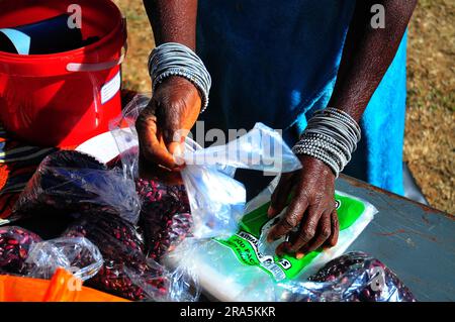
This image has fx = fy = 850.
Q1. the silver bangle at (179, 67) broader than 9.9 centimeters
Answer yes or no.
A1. No

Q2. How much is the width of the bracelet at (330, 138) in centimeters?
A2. 7.1 centimeters

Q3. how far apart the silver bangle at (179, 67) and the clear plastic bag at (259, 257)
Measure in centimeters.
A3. 22.4 centimeters

